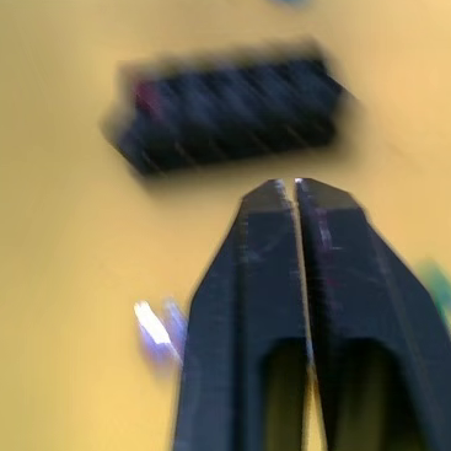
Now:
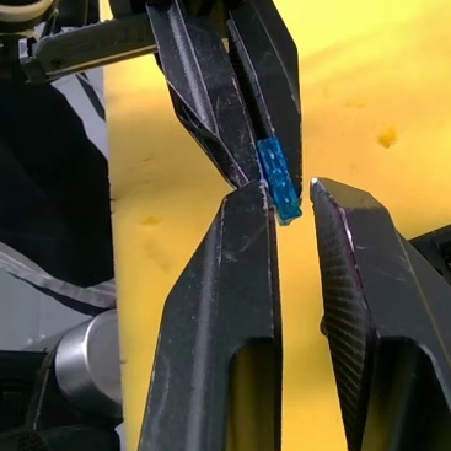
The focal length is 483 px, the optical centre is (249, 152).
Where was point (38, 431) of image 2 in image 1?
out of view
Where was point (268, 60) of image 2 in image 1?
moved
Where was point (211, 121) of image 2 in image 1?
moved
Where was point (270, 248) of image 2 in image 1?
on the gripper
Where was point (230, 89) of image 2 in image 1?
moved
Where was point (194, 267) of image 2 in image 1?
on the gripper
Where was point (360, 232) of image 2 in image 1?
on the gripper
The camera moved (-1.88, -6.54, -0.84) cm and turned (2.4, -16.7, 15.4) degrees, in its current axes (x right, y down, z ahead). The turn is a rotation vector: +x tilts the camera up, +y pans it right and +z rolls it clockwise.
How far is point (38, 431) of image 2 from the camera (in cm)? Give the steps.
Match in image 1: out of view, so can't triangulate
Depth by eye: about 34.7 cm
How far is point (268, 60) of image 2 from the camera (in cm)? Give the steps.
Match in image 1: it moved, so can't triangulate
Depth by eye: about 12.0 cm
